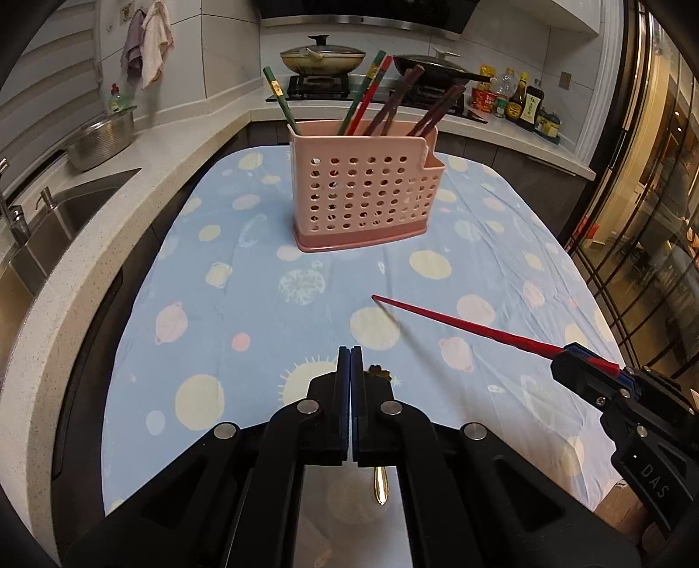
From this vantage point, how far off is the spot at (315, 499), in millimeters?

Roughly 154 mm

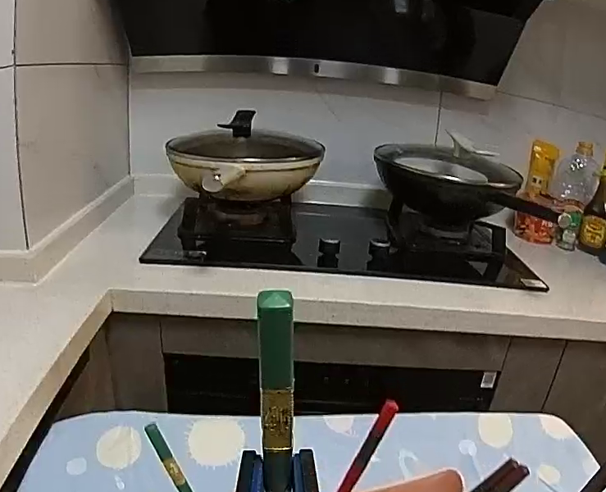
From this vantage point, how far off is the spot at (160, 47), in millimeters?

Roughly 1105 mm

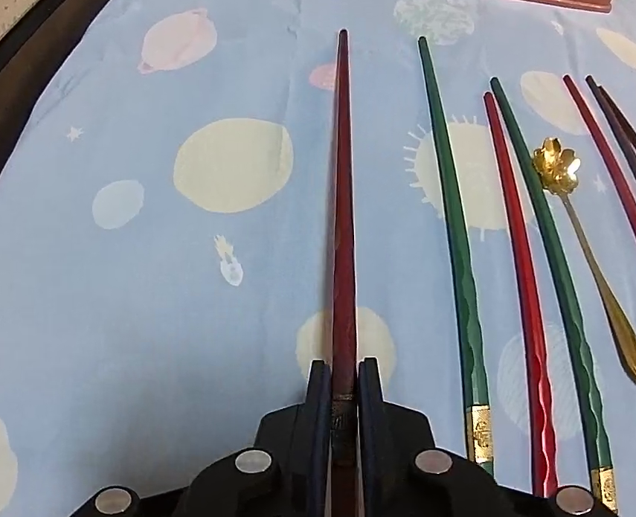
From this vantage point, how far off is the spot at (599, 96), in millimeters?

Roughly 228 mm

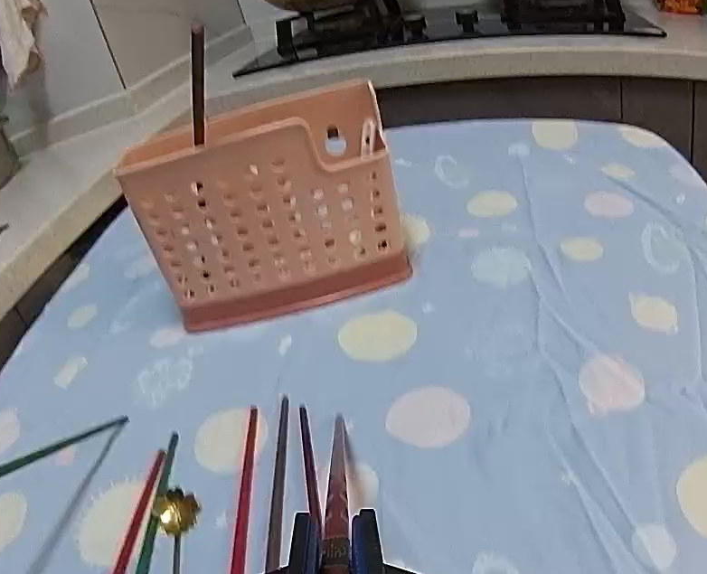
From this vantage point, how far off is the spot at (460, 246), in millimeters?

Roughly 453 mm

